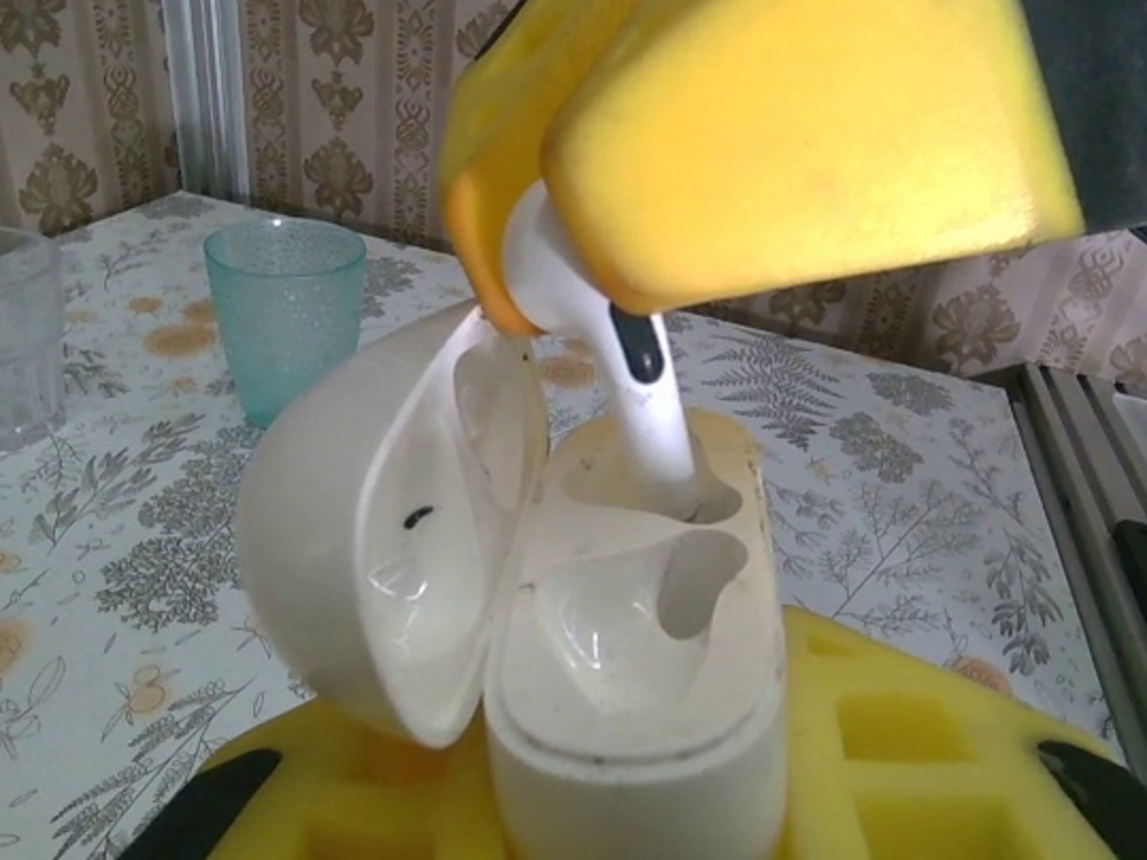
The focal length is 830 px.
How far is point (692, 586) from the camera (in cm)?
6.5
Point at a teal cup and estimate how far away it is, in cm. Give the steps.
Pixel: (277, 350)
Opposite edges: (219, 330), (360, 307)
Span in pixels = sqrt((360 - 219)^2 + (330 - 307)^2) = 143 px
Physical span ≈ 6.8 cm
Depth = focal length * physical span / span in pixels = 830 * 6.8 / 143 = 39.5 cm
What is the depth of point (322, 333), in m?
0.418
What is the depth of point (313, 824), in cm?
5.5
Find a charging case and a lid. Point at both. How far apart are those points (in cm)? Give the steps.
Charging case: pixel (437, 567), depth ≈ 5.8 cm
Lid: pixel (386, 486), depth ≈ 5.3 cm
Offset across the image ≈ 0.7 cm
Depth offset = 5.8 - 5.3 = 0.5 cm
Total distance = sqrt(offset across the image^2 + depth offset^2) = sqrt(0.7^2 + 0.5^2) = 0.9 cm
